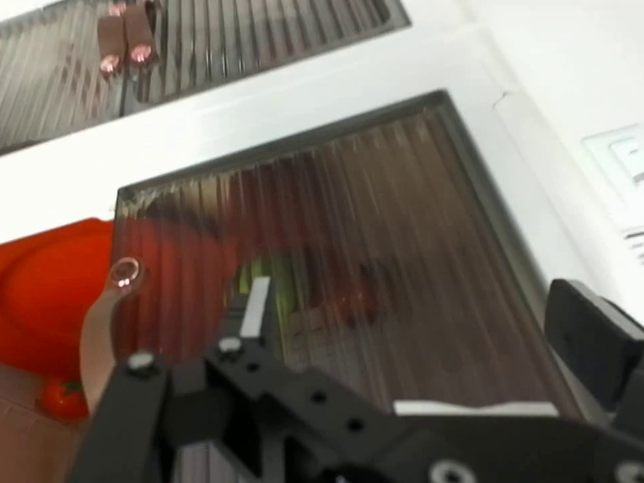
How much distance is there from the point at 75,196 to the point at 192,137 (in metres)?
0.079

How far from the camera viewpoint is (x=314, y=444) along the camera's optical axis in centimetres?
8.5

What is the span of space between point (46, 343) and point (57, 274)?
4.15 inches

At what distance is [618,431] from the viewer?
83 millimetres

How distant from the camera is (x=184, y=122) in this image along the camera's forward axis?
313mm

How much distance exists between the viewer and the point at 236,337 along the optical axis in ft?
0.391

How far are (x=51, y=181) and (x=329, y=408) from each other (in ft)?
0.946

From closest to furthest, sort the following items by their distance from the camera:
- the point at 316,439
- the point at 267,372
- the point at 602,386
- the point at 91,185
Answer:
1. the point at 316,439
2. the point at 267,372
3. the point at 602,386
4. the point at 91,185

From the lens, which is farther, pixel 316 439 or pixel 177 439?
pixel 177 439

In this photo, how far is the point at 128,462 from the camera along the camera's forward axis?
0.266 ft

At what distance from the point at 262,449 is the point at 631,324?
0.322ft

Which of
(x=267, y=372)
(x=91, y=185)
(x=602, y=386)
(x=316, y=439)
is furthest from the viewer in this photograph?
(x=91, y=185)

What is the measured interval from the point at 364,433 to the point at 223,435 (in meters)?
0.045

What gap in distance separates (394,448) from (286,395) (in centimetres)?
2.3

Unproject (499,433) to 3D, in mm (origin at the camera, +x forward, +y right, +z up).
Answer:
(92, 33, -36)

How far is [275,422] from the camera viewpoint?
0.309 feet

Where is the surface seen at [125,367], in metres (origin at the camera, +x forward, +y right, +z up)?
(0.105, -0.042, -0.027)

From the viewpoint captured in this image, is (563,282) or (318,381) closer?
(318,381)

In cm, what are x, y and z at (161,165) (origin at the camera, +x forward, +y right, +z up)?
(29.6, -9.7, 4.6)

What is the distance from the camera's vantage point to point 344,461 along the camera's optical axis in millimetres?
79

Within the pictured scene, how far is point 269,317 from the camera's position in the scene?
132 millimetres

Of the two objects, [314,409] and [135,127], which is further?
[135,127]

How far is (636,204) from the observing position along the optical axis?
529 mm
